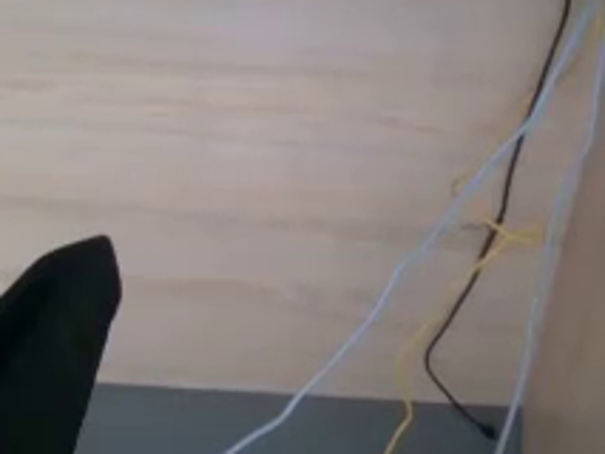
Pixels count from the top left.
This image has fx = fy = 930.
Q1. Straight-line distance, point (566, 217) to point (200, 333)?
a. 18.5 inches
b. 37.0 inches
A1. a. 18.5 inches

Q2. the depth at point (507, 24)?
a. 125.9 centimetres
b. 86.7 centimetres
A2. b. 86.7 centimetres

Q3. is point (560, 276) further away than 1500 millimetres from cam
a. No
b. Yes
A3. a. No

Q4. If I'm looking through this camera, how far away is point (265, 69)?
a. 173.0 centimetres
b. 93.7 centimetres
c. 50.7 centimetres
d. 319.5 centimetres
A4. b. 93.7 centimetres

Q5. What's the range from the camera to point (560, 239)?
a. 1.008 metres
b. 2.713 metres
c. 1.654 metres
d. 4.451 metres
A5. a. 1.008 metres

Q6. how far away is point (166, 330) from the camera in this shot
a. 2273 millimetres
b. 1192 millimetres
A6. b. 1192 millimetres

